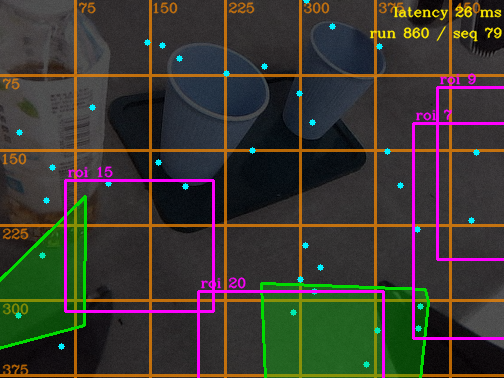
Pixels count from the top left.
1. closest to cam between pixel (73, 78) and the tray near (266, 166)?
Pixel (73, 78)
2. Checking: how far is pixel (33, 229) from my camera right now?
11.3 inches
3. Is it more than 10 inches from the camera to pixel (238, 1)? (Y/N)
Y
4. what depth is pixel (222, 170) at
16.1 inches
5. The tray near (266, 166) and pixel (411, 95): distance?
12.2 inches
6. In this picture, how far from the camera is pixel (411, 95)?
24.2 inches
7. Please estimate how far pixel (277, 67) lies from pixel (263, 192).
8.2 inches
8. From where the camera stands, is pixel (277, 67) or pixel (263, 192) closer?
Pixel (263, 192)
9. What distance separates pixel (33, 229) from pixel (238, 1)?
17.8 inches
